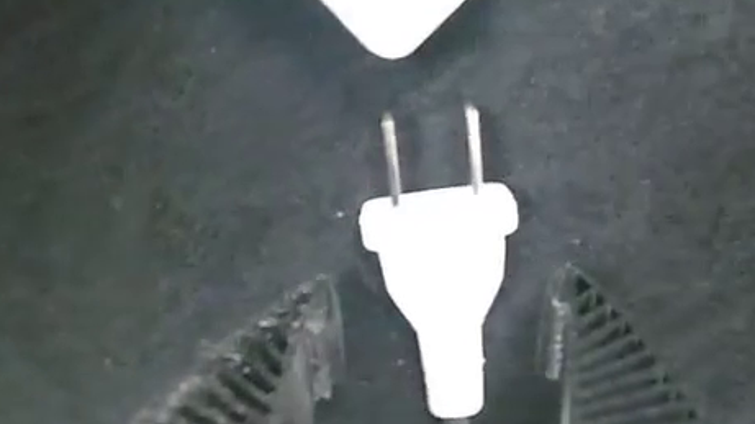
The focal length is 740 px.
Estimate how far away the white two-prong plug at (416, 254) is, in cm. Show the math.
Physical size ≈ 2.4 cm
Opposite edges: (364, 245), (503, 271)
Size in the image = √((503 - 364)² + (271 - 245)²) = 141 px
Distance from the camera = focal length × physical size / size in the image = 740 × 2.4 / 141 = 12.6 cm
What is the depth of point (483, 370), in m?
0.136
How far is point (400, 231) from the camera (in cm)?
12.0
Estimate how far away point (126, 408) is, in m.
0.131
